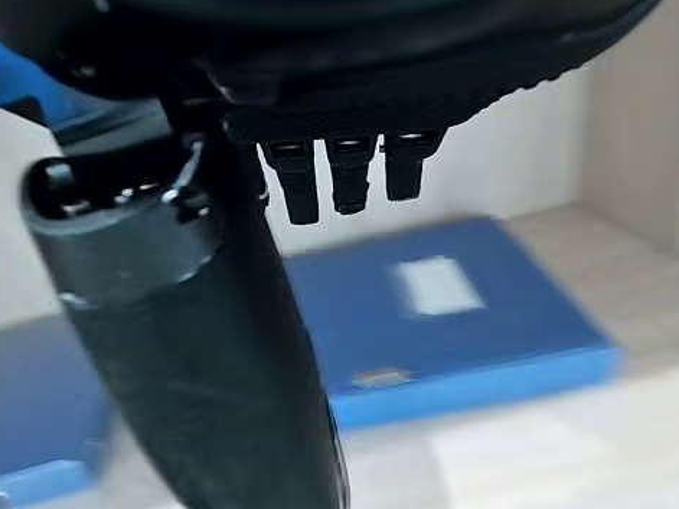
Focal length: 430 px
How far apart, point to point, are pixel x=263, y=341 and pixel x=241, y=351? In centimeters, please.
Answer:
Roughly 0.4 cm.
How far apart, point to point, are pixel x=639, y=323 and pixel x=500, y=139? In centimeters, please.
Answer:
Roughly 18.8 cm.
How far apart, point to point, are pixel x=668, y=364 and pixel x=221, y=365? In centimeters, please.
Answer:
Roughly 30.0 cm.
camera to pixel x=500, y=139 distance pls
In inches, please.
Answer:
Roughly 15.9 in.
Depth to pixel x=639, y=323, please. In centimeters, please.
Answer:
Roughly 30.3 cm.
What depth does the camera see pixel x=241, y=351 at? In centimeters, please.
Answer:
Roughly 6.2 cm.
